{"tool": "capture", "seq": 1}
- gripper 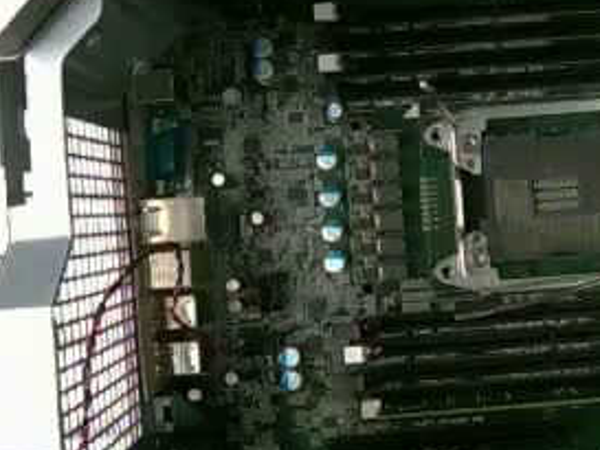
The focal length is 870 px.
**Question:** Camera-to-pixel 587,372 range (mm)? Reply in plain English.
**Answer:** From the look of it, pixel 587,372 is 341 mm from the camera.

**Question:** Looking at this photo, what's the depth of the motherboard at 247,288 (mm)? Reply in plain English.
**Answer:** The motherboard at 247,288 is at a depth of 356 mm.

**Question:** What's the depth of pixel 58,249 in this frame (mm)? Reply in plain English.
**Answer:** Along the camera's viewing axis, pixel 58,249 is 225 mm out.

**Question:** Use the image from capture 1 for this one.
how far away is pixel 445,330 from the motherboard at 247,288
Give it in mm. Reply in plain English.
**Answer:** Straight-line distance, the motherboard at 247,288 to pixel 445,330: 81 mm.

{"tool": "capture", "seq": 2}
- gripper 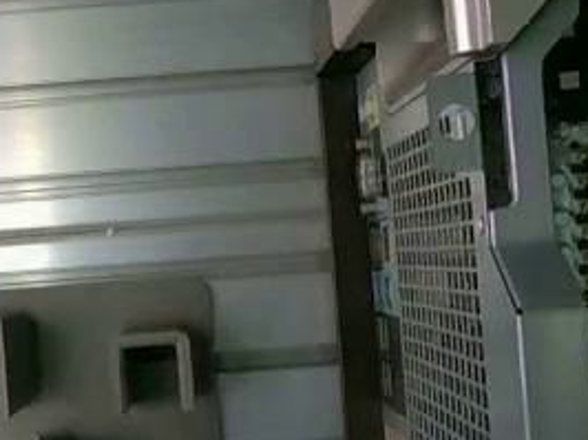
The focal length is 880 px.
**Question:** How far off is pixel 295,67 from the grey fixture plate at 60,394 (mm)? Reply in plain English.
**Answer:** The straight-line distance between the grey fixture plate at 60,394 and pixel 295,67 is 169 mm.

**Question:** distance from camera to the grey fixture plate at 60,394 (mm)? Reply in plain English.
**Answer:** The distance from the camera to the grey fixture plate at 60,394 comes out to 353 mm.

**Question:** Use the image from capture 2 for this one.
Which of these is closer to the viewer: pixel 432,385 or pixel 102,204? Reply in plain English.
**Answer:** From the camera's viewpoint, the closer of pixel 432,385 and pixel 102,204 is pixel 432,385.

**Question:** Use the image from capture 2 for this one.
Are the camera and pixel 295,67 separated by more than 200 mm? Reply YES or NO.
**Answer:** YES.

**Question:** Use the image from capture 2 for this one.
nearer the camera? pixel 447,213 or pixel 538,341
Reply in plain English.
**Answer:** Of pixel 447,213 and pixel 538,341, the camera is closer to pixel 538,341.

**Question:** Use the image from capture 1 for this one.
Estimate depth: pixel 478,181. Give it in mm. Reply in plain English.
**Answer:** The depth of pixel 478,181 is 347 mm.

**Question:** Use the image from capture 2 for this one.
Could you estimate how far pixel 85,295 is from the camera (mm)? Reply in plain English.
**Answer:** From where the picture was taken, pixel 85,295 is about 356 mm away.

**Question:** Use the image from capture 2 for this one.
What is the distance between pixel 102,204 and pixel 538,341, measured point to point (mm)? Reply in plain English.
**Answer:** The distance from pixel 102,204 to pixel 538,341 is 210 mm.

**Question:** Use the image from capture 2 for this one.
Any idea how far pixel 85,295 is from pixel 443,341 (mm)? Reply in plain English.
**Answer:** Pixel 85,295 and pixel 443,341 sit about 157 mm from each other.

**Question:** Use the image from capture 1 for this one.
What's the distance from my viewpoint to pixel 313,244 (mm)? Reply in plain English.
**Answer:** The picture puts pixel 313,244 at a depth of 356 mm.

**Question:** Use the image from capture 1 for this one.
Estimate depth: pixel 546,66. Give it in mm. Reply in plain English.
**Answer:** From the look of it, pixel 546,66 is 344 mm from the camera.

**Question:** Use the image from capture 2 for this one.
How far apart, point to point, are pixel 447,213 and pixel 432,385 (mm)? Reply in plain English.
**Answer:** In the real scene, pixel 447,213 and pixel 432,385 are separated by 62 mm, point to point.

